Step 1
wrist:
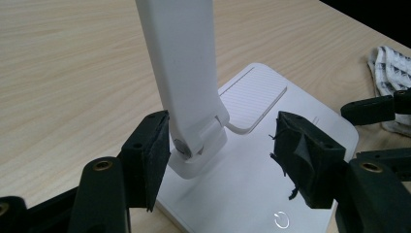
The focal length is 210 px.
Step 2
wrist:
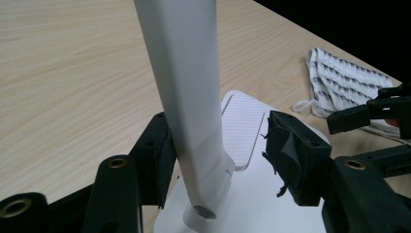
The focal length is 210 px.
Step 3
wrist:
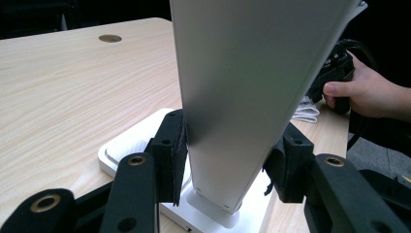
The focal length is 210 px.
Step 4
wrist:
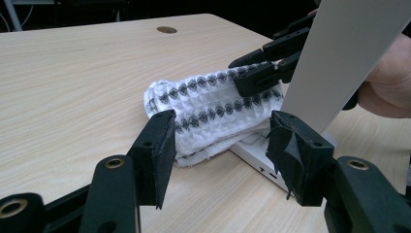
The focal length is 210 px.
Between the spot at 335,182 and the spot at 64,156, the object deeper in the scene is the spot at 64,156.
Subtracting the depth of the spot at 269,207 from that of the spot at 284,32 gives 42mm.
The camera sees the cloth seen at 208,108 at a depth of 209mm.
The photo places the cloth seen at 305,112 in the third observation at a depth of 367mm.
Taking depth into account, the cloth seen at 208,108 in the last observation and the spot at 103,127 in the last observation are 123mm apart.
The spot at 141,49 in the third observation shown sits 467mm from the camera.
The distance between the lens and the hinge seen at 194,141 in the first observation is 114mm.
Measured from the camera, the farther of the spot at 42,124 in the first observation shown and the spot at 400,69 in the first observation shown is the spot at 400,69 in the first observation shown.
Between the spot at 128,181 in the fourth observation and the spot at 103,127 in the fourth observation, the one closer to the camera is the spot at 128,181 in the fourth observation.
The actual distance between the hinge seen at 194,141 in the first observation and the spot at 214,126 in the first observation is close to 18mm.
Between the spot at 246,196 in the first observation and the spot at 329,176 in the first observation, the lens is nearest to the spot at 329,176 in the first observation.
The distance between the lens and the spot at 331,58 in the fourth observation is 128mm.
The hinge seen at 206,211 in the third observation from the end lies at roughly 122mm from the camera.
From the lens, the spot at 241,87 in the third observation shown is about 62mm away.
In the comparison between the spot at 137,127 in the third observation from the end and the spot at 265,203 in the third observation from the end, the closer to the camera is the spot at 265,203 in the third observation from the end.
